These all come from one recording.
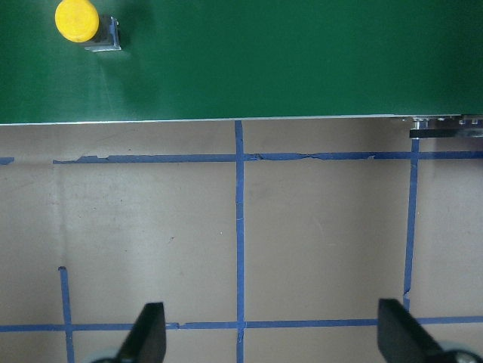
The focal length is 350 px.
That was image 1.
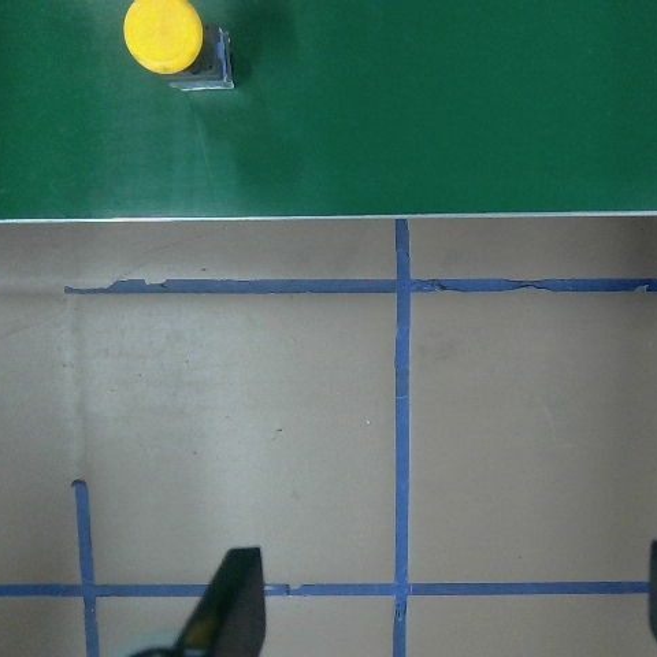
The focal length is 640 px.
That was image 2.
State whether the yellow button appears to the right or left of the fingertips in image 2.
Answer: Left.
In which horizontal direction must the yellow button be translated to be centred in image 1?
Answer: Right.
